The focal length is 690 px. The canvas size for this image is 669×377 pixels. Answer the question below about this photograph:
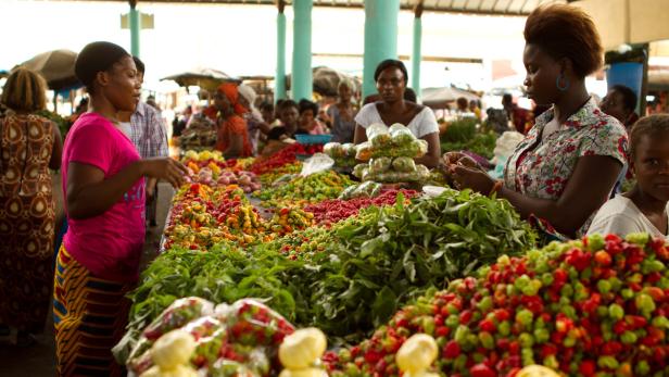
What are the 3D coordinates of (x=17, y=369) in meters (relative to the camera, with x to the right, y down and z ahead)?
(-2.13, 1.22, 4.64)

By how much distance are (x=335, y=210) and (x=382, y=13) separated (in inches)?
197

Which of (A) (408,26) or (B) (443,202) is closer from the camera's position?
(B) (443,202)

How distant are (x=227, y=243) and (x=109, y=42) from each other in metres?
1.05

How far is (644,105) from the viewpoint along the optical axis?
1023 centimetres

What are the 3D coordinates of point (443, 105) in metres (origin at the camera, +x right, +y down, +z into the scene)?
(3.49, -2.64, 22.02)

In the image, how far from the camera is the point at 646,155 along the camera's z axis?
241 cm

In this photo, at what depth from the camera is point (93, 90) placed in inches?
120

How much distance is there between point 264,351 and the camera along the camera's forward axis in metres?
1.62

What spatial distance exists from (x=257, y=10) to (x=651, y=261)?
20.7m

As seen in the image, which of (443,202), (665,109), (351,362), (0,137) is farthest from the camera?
(665,109)

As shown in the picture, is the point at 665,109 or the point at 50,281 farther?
the point at 665,109

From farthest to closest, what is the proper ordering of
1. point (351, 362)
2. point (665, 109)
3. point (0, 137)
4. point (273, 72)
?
point (273, 72) → point (665, 109) → point (0, 137) → point (351, 362)

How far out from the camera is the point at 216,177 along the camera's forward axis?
6.50m

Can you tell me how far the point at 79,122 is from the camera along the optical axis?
2979mm

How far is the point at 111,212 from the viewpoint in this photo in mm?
3061

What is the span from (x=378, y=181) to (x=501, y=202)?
89.8 inches

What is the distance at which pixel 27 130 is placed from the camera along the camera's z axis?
4.91m

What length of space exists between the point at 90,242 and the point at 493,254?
1.78 m

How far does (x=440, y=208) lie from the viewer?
2.52 metres

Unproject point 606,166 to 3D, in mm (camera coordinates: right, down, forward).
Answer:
(997, -80, 2525)

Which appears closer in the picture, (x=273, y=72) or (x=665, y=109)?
(x=665, y=109)

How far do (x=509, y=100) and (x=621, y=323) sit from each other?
1273 cm
